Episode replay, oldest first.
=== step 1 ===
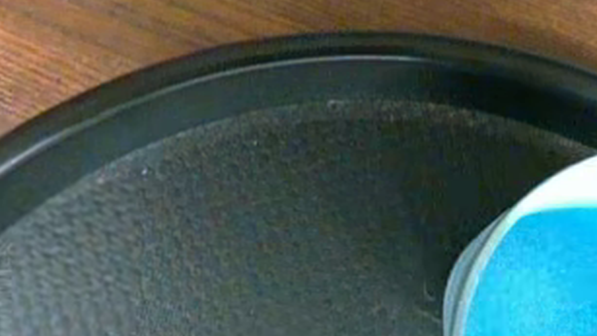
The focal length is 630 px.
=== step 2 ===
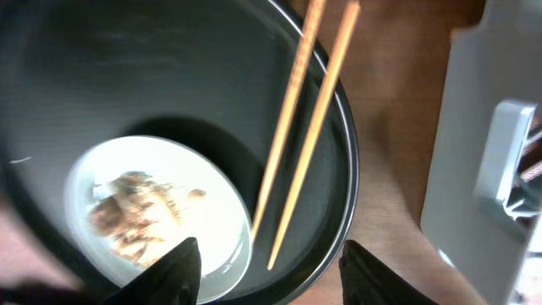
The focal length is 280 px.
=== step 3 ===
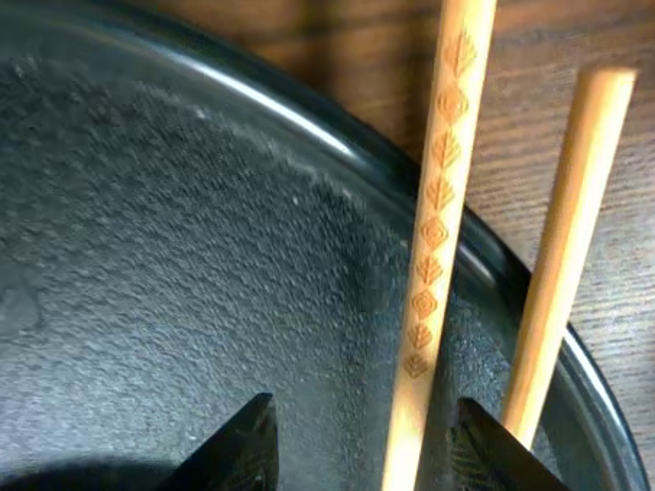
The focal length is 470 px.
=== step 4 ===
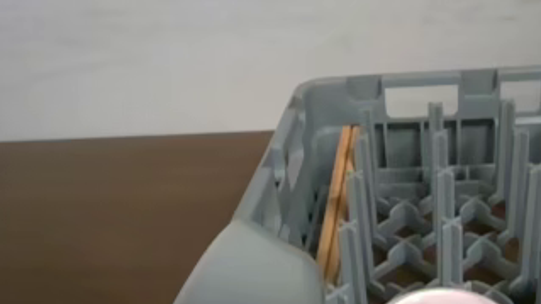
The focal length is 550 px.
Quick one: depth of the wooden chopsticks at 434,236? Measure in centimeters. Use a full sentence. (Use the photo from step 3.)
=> Relative to the camera, the wooden chopsticks at 434,236 sit at a depth of 7.9 cm.
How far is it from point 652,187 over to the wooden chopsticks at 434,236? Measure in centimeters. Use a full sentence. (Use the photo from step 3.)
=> The Euclidean distance from point 652,187 to the wooden chopsticks at 434,236 measures 6.4 cm.
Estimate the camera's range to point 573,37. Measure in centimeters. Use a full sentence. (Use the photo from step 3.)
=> Point 573,37 appears at a camera distance of 9.7 cm.
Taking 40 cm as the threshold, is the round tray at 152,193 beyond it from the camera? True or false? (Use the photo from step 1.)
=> False.
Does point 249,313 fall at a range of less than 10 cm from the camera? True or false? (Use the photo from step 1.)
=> False.
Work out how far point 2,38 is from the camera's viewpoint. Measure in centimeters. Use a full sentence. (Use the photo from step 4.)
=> Seen from the camera, point 2,38 lies at a depth of 69.0 cm.
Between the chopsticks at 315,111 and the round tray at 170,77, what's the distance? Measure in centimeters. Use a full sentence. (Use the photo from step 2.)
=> The Euclidean distance from the chopsticks at 315,111 to the round tray at 170,77 measures 13.0 cm.
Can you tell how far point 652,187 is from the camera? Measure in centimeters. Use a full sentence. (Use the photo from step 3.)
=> Along the camera's viewing axis, point 652,187 is 10.4 cm out.
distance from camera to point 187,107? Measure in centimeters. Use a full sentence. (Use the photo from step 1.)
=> Along the camera's viewing axis, point 187,107 is 20.1 cm out.
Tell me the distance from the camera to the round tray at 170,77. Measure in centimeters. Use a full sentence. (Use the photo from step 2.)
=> The round tray at 170,77 lies at roughly 24.1 cm from the camera.
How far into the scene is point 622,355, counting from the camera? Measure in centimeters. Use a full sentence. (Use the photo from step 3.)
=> Point 622,355 appears at a camera distance of 11.7 cm.
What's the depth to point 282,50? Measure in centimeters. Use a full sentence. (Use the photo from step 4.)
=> From where the picture was taken, point 282,50 is about 61.7 cm away.
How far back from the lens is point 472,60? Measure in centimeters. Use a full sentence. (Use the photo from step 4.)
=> The range from the camera to point 472,60 is 57.3 cm.
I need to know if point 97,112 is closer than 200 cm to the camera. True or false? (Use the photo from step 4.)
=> True.
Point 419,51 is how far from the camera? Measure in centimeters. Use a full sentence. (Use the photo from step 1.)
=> In camera coordinates, point 419,51 has a depth of 19.0 cm.
